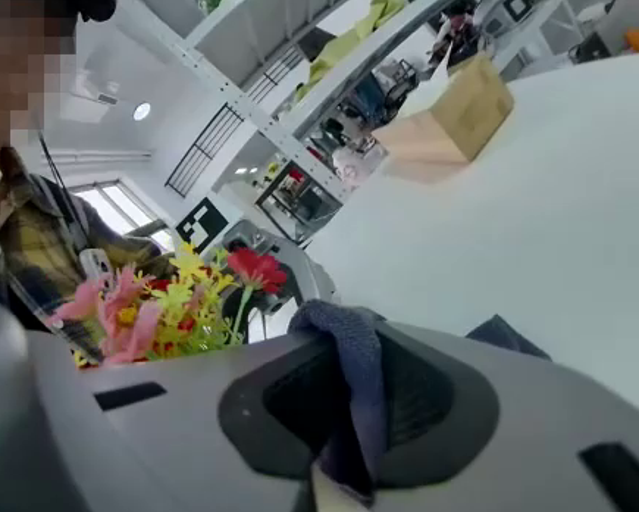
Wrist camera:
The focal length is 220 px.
whether the spot at (410, 230) is farther from the viewer than the spot at (265, 103)
Answer: no
whether the spot at (503, 209) is farther from the viewer than the spot at (426, 75)
Answer: no
What's the camera's distance to the spot at (181, 165)?
Answer: ~619 centimetres
Camera distance of the spot at (174, 180)?
Answer: ~630 centimetres
Tell me the distance from the camera to the spot at (234, 136).
Answer: ~631 centimetres
Can you estimate how far the spot at (234, 136) is from the spot at (265, 103)?
Answer: ~140 centimetres
